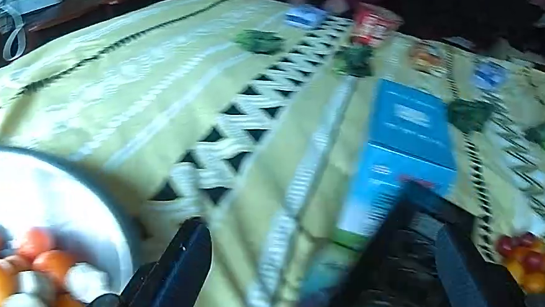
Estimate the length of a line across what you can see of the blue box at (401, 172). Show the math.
Actual size ~ 8.3 cm
Endpoints: (359, 160), (450, 188)
Apparent size = sqrt((450 - 359)**2 + (188 - 160)**2) = 95 px
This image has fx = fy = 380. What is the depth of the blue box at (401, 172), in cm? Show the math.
Depth = focal length * actual size / apparent size = 380 * 8.3 / 95 = 33.2 cm
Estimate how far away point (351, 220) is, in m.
0.355
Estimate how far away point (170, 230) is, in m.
0.345
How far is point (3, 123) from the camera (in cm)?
36.8
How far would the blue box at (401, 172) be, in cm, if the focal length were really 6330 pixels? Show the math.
Depth = focal length * actual size / apparent size = 6330 * 8.3 / 95 = 553.0 cm
